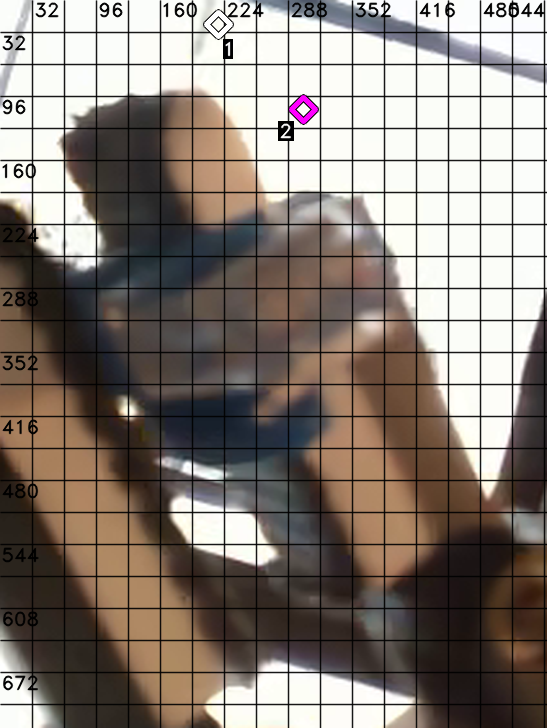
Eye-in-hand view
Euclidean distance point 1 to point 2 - 21 centimetres
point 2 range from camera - 266 centimetres
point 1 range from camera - 268 centimetres
